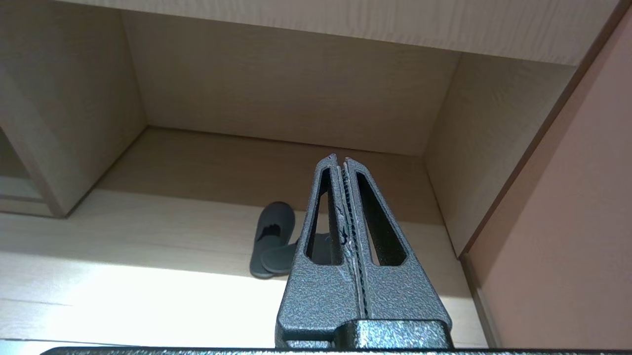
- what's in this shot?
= A dark gripper pointing into a pale wood-look recess, with a dark grey rounded item on the surface behind it and a pinkish panel on the right.
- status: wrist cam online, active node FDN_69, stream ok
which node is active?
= The active node is FDN_69.
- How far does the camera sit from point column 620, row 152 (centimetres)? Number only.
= 50
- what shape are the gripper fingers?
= long, tapering toward the tips
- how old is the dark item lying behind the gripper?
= Can't tell its age from a photo.
